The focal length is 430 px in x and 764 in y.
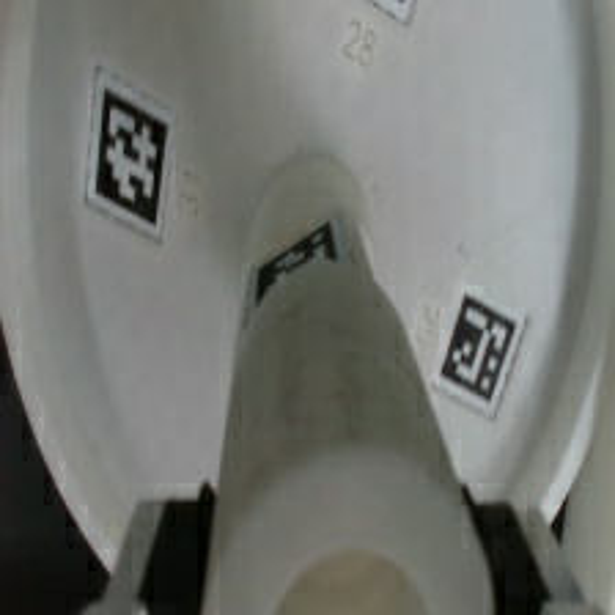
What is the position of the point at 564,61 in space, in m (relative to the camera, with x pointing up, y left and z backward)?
(0.042, -0.078, -0.135)

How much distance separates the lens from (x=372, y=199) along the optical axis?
0.478 ft

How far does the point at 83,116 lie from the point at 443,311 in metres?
0.13

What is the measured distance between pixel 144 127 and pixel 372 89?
0.241ft

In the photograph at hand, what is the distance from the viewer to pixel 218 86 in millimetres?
137

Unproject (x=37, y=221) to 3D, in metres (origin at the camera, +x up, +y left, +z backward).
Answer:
(0.015, 0.090, -0.143)

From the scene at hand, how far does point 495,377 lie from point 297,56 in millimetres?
97

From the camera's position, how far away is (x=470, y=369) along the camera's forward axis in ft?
0.53

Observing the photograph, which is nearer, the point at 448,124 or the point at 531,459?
the point at 448,124

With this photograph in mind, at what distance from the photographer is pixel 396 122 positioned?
0.14 metres

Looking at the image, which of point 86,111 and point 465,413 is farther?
point 465,413

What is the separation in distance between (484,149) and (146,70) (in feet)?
0.36

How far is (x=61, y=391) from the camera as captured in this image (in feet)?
0.51

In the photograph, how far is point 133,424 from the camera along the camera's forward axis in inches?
6.54

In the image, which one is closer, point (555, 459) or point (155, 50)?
point (155, 50)

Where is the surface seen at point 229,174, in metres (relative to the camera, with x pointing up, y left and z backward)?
(0.024, 0.027, -0.144)

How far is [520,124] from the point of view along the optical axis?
0.459ft

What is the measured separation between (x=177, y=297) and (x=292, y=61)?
0.06 m

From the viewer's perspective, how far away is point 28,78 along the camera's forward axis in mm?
132

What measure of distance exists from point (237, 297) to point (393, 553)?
0.335 ft

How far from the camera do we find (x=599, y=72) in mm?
134
